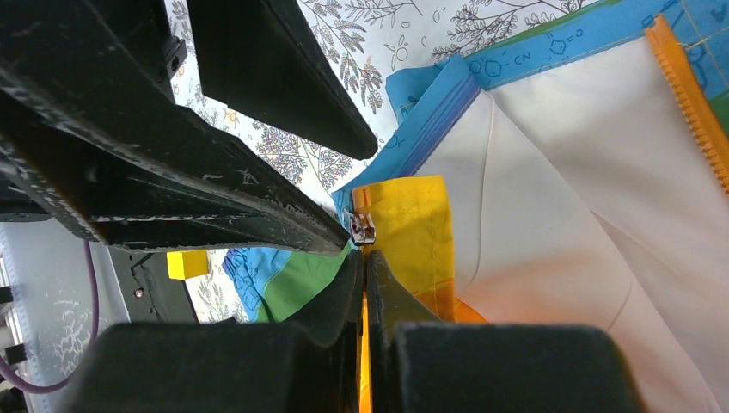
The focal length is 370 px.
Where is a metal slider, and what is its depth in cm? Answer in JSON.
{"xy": [363, 231], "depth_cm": 14.0}
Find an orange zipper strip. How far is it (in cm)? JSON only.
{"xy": [669, 52], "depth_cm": 16.3}
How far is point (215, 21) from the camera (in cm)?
12.2
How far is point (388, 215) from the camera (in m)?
0.146
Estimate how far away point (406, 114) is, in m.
0.211
